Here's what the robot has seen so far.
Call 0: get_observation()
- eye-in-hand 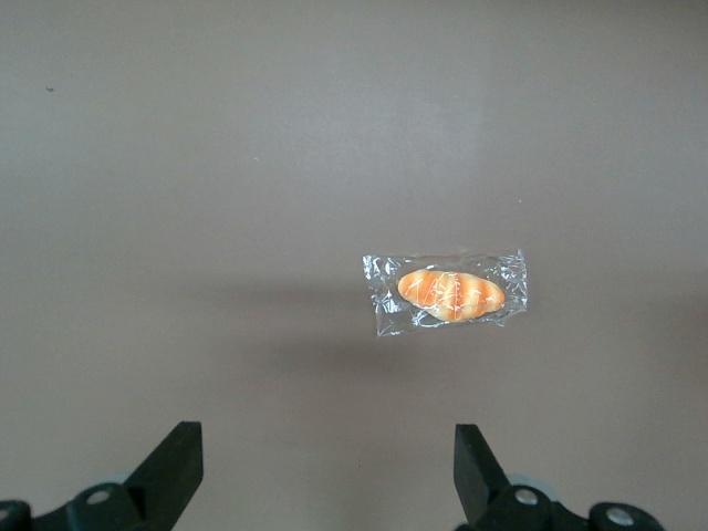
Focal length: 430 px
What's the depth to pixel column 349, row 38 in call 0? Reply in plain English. Close to 19.8 inches.
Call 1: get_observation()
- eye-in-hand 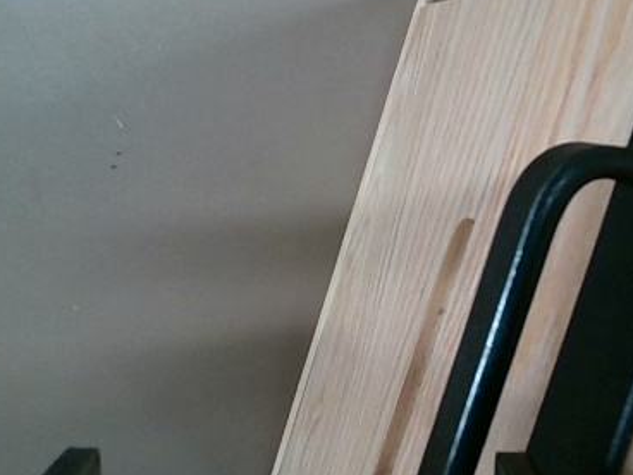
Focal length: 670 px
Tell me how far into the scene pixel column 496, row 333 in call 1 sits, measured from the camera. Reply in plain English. About 5.2 inches.
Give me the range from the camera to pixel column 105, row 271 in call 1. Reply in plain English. Its depth is about 14.6 inches.
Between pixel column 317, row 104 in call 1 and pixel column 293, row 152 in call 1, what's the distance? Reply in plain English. 1.2 inches or so.
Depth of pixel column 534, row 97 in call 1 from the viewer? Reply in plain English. Maybe 8.3 inches.
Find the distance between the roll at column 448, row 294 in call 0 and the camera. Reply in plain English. It's 20.4 inches away.
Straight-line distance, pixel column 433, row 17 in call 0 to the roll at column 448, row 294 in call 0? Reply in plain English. They're about 12.9 inches apart.
